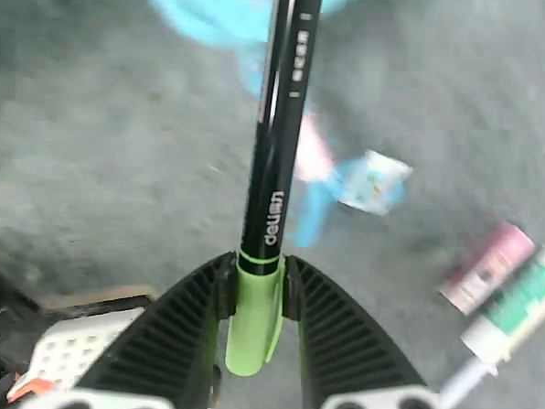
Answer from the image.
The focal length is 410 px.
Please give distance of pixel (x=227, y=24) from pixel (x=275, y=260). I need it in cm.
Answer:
Approximately 13.8 centimetres.
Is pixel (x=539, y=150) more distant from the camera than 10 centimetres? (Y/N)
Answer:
Y.
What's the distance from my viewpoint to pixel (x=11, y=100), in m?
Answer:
Approximately 0.214 metres.
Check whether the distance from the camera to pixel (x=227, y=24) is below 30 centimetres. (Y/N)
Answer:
Y.
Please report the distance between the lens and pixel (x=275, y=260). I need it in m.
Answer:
Approximately 0.128 metres.
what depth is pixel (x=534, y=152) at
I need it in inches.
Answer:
Approximately 9.5 inches.
